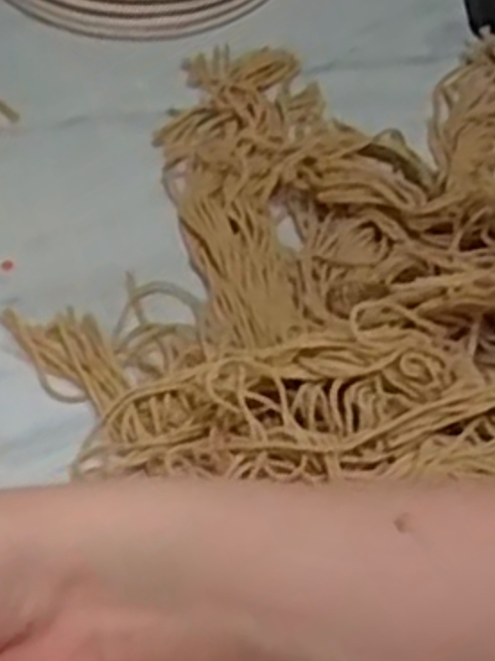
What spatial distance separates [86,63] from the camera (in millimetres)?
501

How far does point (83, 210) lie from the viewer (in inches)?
17.96

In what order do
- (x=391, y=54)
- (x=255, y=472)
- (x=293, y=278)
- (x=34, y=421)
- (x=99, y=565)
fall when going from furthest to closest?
(x=391, y=54) → (x=293, y=278) → (x=34, y=421) → (x=255, y=472) → (x=99, y=565)

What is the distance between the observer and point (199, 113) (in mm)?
483

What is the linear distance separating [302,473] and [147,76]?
0.221 meters

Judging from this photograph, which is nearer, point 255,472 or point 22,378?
point 255,472

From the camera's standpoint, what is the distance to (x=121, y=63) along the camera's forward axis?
19.83 inches

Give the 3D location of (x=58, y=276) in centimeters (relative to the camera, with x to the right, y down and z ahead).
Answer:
(-7.5, -2.1, 43.5)

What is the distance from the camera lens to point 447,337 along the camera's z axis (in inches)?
15.23

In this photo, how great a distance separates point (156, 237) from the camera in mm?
449

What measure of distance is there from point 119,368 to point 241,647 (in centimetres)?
16.6

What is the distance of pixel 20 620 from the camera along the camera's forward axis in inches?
9.54

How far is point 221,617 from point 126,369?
16.4cm

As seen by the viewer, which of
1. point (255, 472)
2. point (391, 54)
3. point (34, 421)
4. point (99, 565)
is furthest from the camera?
point (391, 54)

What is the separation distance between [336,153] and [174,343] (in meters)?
0.101

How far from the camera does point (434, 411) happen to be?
36.3 cm

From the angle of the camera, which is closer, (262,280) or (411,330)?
(411,330)

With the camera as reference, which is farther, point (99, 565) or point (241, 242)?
point (241, 242)

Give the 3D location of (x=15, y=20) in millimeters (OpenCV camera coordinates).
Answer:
(-105, -139, 502)

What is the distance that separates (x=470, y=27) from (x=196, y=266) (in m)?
0.190

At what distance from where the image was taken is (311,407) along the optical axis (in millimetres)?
382

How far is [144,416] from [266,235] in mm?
95

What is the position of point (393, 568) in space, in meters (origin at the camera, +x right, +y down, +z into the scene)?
(0.037, 0.060, 0.274)
